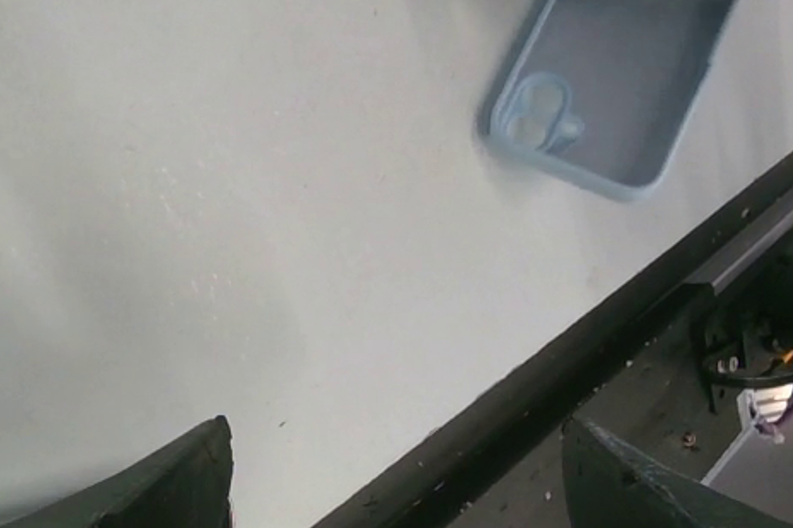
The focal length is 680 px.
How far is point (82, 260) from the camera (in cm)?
19.2
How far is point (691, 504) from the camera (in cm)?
9.3
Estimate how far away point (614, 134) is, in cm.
29.2
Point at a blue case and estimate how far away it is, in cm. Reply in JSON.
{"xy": [593, 105], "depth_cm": 29.5}
